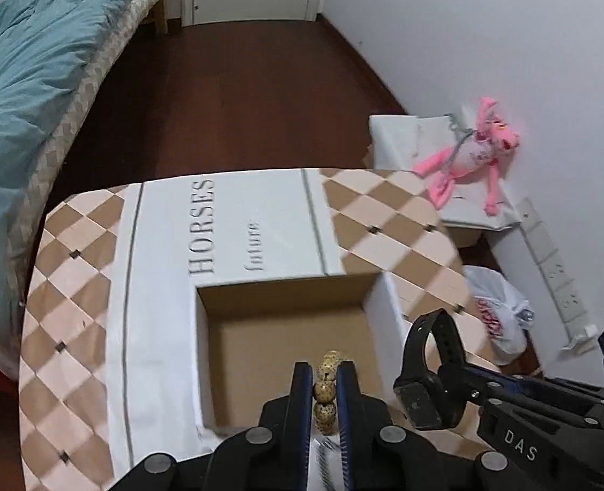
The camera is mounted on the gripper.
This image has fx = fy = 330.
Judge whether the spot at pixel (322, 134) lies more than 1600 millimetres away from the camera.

no

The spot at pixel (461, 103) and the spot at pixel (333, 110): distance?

about 576 millimetres

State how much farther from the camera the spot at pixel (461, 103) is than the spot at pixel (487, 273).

about 142 millimetres

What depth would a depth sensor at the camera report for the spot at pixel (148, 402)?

about 270 millimetres

